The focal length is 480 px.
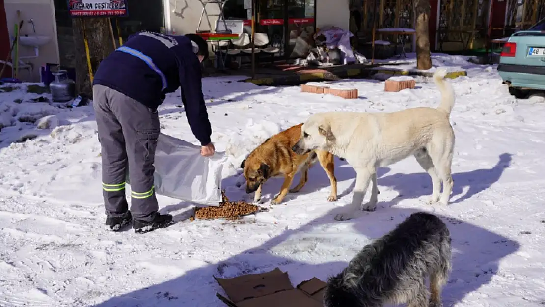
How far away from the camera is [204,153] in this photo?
4375mm

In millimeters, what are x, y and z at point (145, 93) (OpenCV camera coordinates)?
(-1022, -481, 3840)

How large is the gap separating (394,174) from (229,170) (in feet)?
6.61

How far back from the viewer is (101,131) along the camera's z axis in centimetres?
405

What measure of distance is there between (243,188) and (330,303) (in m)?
3.10

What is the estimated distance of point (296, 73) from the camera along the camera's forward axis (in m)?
12.6

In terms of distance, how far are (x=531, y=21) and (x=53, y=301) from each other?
2489cm

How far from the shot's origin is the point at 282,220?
14.8 ft

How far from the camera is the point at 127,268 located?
3529 mm

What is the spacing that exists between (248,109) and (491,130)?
4.07 metres

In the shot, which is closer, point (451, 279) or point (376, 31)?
point (451, 279)

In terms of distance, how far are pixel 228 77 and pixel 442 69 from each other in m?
7.85

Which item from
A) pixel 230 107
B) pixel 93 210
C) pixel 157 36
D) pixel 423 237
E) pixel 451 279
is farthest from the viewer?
pixel 230 107

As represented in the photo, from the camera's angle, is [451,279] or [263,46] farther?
[263,46]

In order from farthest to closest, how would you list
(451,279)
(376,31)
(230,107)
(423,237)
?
(376,31) → (230,107) → (451,279) → (423,237)

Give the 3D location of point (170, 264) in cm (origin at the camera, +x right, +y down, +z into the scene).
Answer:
(-76, 83, 357)

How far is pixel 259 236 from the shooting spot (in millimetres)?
4113

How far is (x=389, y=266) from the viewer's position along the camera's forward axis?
255 centimetres

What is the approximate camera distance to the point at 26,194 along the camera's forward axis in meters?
5.11

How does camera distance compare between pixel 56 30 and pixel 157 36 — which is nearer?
pixel 157 36

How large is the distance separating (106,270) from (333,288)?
1.85 metres

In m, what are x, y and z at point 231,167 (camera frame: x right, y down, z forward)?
(-0.51, 0.18, 5.91)

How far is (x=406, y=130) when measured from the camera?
4406 mm
